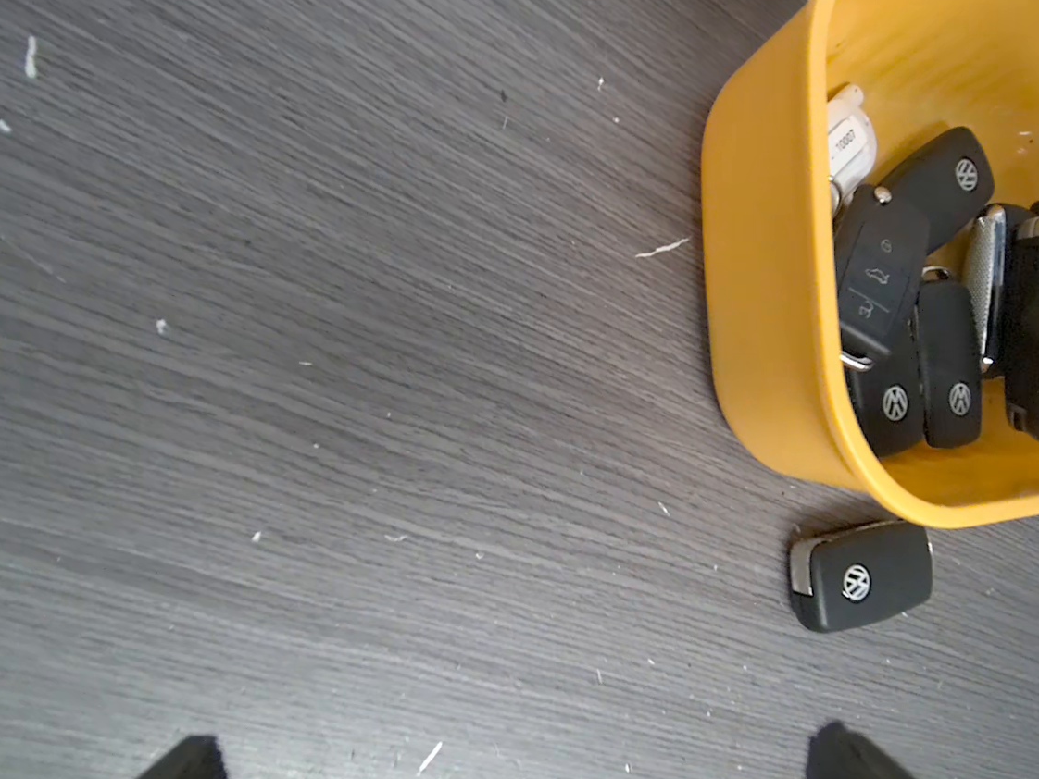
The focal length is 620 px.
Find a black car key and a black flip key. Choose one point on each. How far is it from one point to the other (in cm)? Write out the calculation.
Black car key: pixel (861, 574), depth ≈ 22.9 cm
Black flip key: pixel (942, 308), depth ≈ 24.7 cm
Offset across the image ≈ 10.4 cm
Depth offset = 24.7 - 22.9 = 1.8 cm
Distance = √(offset across the image² + depth offset²) = √(10.4² + 1.8²) = 10.6 cm
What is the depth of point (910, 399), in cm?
23.7
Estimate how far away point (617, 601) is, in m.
0.212
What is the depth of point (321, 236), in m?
0.181
